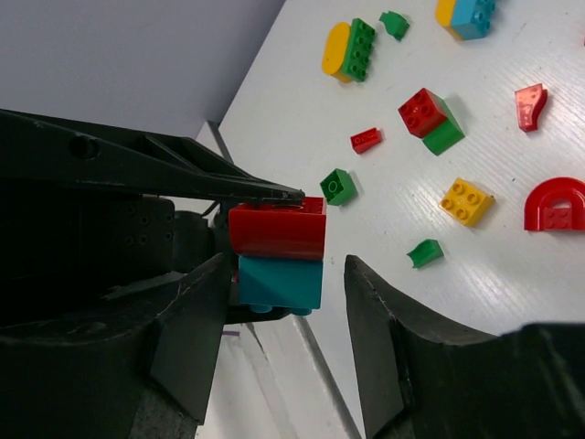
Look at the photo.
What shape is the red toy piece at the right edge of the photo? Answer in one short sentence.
It is shaped like an arch.

Taking 6 inches as the threshold, is the spot at pixel (152, 305) beyond it from the camera? Yes or no?
No.

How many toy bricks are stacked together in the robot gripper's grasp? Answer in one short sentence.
There are two bricks stacked together.

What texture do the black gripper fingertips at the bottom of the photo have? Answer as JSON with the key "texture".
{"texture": "ribbed"}

Of the red brick at (277, 229) and the spot at pixel (380, 273), which sits deeper in the scene?
spot at pixel (380, 273)

